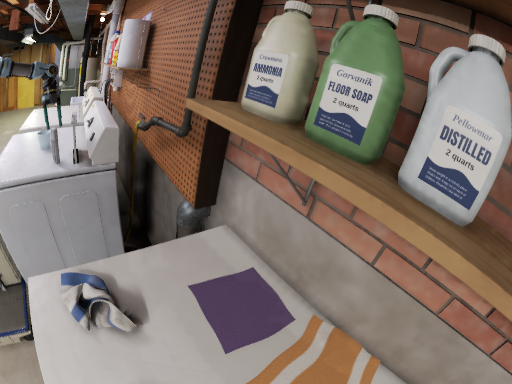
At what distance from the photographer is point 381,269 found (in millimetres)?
453

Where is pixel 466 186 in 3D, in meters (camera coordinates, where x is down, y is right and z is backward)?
(-0.006, 0.245, -0.189)

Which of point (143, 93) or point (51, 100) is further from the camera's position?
point (143, 93)

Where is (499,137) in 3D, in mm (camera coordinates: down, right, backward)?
(-61, 272, -148)

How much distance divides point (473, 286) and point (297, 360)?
0.460m

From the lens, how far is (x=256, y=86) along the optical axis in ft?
1.325

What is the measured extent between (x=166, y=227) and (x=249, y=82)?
1.204 metres

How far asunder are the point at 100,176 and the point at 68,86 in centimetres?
592.1

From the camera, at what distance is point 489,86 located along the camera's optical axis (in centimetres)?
14.6

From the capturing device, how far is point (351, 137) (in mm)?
294

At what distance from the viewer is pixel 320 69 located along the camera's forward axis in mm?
482

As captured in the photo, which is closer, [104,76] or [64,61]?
[104,76]

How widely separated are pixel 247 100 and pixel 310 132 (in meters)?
0.158

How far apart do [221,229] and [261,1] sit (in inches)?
31.23

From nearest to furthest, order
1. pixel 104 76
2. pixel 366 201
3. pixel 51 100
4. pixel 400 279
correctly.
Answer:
pixel 366 201 < pixel 400 279 < pixel 51 100 < pixel 104 76

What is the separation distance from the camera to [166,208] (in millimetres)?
1324

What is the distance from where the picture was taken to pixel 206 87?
0.655 m

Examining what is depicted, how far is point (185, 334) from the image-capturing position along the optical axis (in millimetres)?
450

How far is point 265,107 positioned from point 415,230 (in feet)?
1.057

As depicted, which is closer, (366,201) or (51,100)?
(366,201)

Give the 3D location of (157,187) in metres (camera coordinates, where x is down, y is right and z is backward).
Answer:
(-0.029, -0.633, -1.392)

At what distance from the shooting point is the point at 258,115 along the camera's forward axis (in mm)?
422

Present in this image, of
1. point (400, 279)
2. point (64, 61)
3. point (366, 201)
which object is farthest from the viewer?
point (64, 61)
